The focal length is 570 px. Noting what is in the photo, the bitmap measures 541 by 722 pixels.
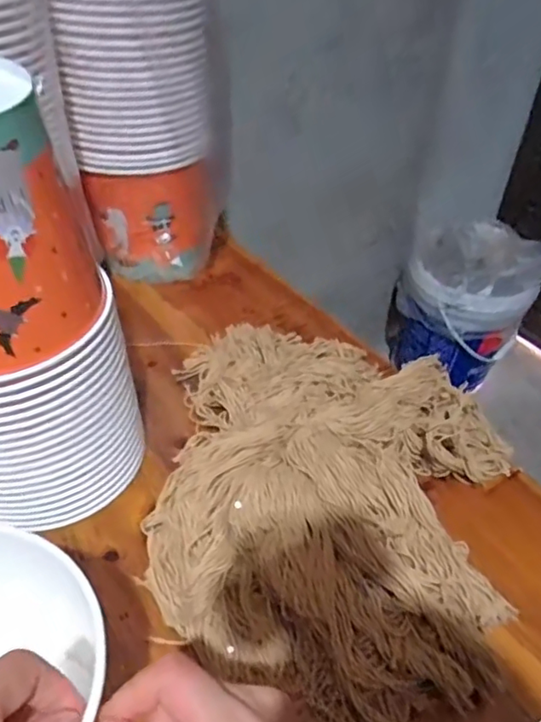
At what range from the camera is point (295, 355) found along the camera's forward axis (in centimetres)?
56.9

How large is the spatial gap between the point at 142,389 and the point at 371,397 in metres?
0.230

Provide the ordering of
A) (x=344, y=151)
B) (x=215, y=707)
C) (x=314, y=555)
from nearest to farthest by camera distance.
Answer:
(x=215, y=707) < (x=314, y=555) < (x=344, y=151)

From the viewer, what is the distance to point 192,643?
1.195ft

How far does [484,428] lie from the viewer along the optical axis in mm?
513

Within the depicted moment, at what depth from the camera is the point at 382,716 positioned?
32.4 cm

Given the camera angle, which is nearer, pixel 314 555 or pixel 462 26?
pixel 314 555

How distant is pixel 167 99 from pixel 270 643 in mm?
502

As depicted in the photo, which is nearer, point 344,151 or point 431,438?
point 431,438

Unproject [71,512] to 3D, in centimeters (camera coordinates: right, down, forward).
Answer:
(-15.6, 12.0, 44.1)

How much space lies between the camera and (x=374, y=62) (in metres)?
1.362

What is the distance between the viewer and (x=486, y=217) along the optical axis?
4.570 feet

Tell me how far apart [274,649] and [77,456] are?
203 mm

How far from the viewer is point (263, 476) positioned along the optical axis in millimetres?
419

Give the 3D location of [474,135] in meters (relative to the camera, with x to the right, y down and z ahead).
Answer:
(0.471, -0.510, 1.378)

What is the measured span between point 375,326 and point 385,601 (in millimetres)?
1420

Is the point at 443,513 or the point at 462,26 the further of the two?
the point at 462,26

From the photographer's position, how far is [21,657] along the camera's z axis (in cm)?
22.4

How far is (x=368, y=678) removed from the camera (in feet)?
1.061

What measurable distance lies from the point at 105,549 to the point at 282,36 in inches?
55.89

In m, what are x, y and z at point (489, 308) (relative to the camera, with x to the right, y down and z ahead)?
(0.520, -0.120, 1.361)

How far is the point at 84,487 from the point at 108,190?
365mm

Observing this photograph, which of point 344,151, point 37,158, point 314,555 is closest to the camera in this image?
point 37,158
